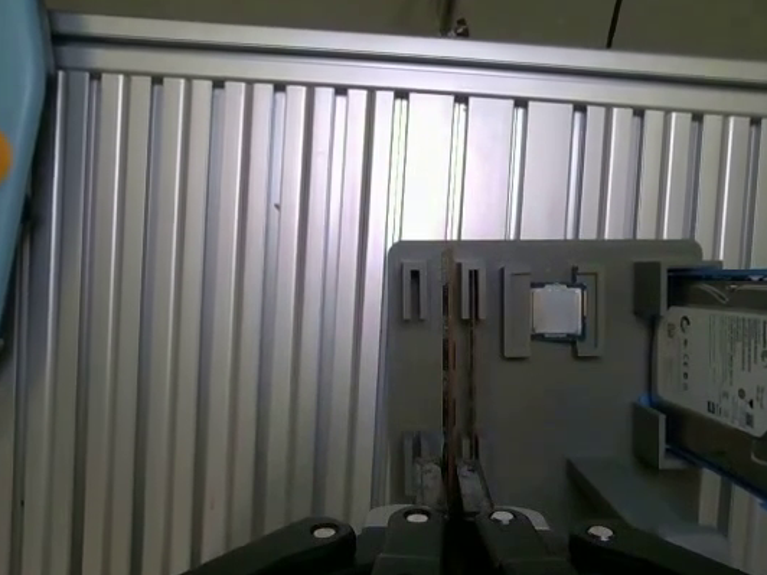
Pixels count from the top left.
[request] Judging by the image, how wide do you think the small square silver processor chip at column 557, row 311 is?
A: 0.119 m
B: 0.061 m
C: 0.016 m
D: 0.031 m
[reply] D
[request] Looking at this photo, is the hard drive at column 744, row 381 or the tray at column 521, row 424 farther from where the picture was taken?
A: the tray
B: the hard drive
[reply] A
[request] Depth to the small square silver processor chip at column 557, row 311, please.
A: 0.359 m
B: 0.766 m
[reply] A
